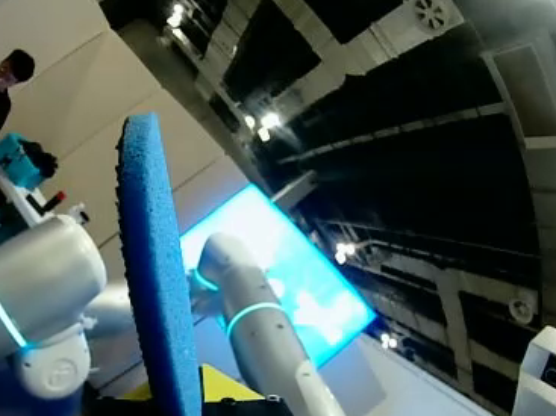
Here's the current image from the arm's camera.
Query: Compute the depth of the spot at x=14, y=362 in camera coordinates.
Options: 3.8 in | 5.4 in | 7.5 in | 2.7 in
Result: 7.5 in
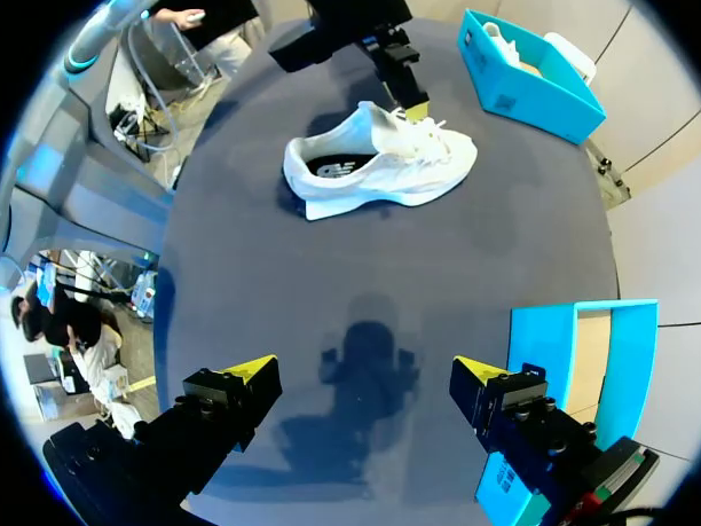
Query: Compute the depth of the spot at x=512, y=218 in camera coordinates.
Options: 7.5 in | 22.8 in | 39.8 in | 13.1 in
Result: 13.1 in
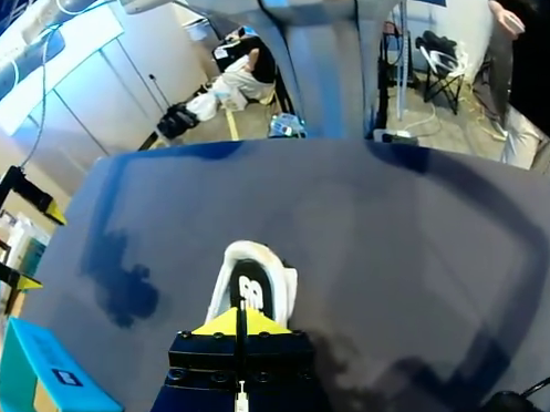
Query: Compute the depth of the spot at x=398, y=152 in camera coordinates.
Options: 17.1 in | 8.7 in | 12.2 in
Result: 17.1 in
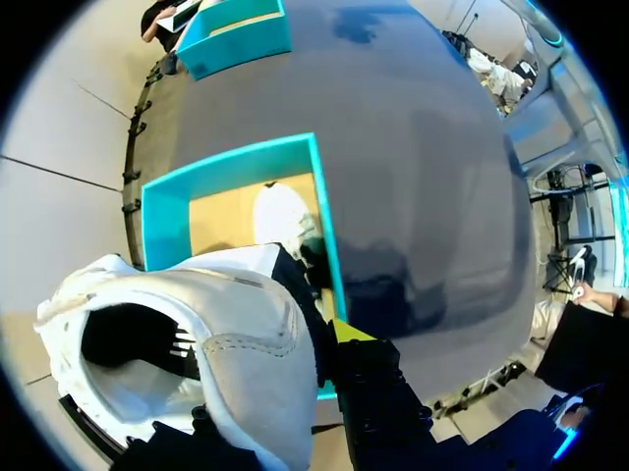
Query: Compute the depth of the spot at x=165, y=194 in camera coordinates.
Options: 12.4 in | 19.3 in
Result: 12.4 in
